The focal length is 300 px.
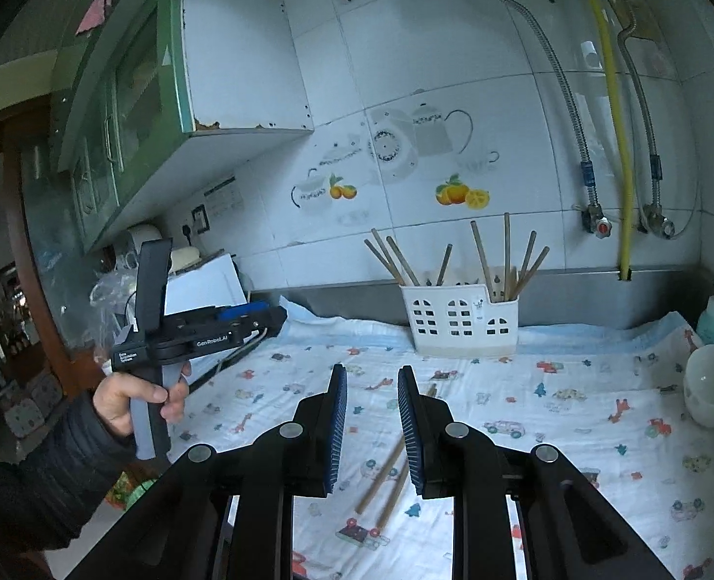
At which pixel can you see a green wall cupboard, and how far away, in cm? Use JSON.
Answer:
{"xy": [150, 89], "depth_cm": 33.7}

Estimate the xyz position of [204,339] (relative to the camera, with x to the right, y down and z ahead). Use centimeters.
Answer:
(-12.6, 4.0, 22.5)

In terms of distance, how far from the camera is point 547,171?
1.338 ft

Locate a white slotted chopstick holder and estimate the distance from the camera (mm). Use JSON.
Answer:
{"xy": [460, 321], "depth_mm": 466}

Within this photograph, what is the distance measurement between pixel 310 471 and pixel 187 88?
485 millimetres

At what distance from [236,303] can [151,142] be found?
1.541ft

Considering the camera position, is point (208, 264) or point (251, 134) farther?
point (208, 264)

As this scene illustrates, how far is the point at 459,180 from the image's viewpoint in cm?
49.2

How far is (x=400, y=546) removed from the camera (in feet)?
0.703

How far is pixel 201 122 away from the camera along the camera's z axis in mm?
346

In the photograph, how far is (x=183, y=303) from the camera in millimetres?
628

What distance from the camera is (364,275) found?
668 mm

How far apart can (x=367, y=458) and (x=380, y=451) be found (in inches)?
0.77

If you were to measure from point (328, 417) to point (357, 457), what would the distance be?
316 millimetres

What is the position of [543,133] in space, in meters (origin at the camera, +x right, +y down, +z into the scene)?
(0.309, -0.268, 0.384)

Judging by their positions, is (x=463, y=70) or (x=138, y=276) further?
(x=463, y=70)

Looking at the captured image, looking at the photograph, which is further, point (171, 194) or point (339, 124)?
point (171, 194)

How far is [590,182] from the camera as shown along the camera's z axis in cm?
34.7

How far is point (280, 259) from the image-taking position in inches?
30.33
